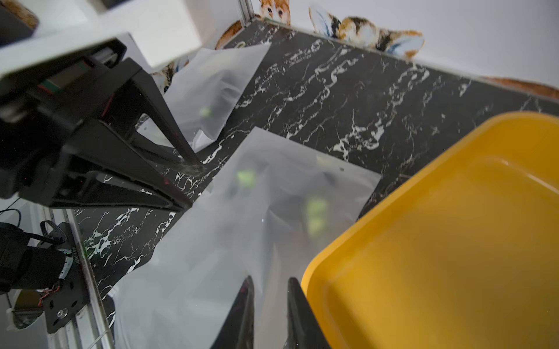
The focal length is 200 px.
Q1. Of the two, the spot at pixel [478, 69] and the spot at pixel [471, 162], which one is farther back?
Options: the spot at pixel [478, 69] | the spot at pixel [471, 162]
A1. the spot at pixel [478, 69]

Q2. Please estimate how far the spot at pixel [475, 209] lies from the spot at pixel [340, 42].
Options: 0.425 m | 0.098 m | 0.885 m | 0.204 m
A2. 0.425 m

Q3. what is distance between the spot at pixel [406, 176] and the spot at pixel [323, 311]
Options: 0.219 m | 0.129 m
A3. 0.219 m

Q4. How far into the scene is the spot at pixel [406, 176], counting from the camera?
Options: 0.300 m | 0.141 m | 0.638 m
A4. 0.300 m

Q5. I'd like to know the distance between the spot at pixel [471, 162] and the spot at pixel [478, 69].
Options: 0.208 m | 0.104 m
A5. 0.208 m

